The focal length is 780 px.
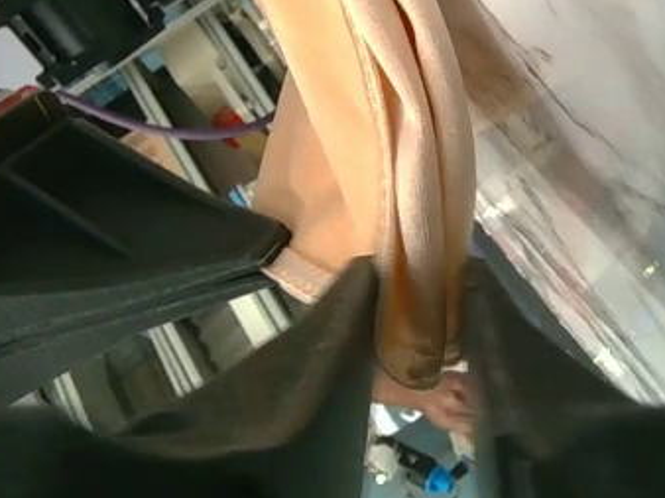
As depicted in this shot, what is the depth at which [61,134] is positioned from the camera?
225 mm

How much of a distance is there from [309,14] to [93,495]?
13.4 centimetres

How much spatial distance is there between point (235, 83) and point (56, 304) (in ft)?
8.45

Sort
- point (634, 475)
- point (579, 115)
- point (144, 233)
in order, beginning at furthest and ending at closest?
point (144, 233), point (579, 115), point (634, 475)

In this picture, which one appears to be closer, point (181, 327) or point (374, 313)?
point (374, 313)

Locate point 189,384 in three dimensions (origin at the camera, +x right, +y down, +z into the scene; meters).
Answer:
(-0.398, 0.383, 2.346)

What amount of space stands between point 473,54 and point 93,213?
0.11m

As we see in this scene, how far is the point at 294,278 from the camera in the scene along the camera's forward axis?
0.605 ft

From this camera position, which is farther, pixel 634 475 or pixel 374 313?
pixel 374 313

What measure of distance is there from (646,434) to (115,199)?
0.20 m

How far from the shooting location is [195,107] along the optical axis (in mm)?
2764

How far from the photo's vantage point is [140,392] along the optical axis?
2.45 metres

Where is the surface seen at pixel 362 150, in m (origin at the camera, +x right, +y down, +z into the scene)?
(0.006, -0.019, 0.152)

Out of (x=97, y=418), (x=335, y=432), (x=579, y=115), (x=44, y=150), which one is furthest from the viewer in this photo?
(x=97, y=418)

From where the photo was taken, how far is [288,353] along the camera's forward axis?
99 millimetres

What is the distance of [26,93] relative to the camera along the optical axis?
0.23 m

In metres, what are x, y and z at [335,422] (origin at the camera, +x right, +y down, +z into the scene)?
(0.001, 0.018, 0.086)

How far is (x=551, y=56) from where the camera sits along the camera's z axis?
0.343 feet

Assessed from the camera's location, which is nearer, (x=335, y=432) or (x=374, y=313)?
(x=335, y=432)

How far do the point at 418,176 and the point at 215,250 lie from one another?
0.07 metres

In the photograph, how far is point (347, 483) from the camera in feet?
0.31

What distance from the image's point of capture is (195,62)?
9.153 feet

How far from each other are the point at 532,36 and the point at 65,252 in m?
0.14
